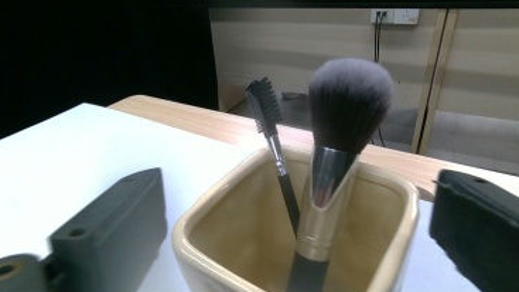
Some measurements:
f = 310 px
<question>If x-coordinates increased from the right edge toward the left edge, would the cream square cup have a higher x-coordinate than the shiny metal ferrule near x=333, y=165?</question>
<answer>Yes</answer>
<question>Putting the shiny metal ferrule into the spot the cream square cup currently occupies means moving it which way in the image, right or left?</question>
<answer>Left</answer>
